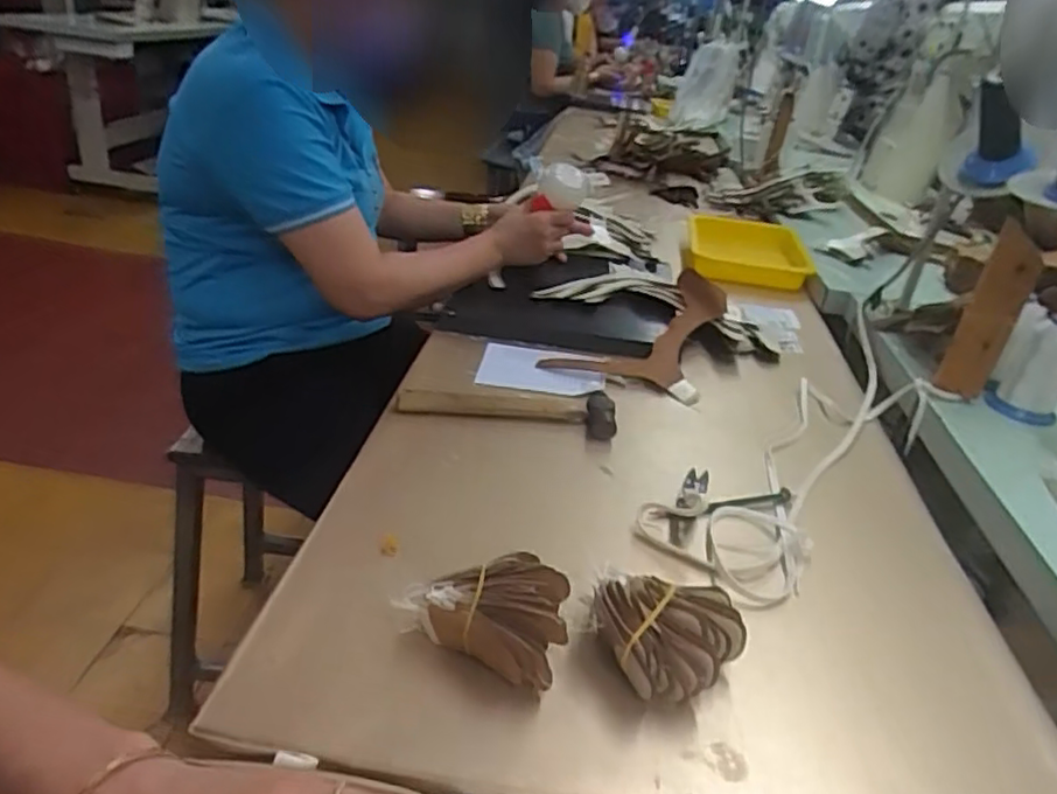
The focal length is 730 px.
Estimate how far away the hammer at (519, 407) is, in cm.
74.5
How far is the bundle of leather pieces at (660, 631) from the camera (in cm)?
47.5
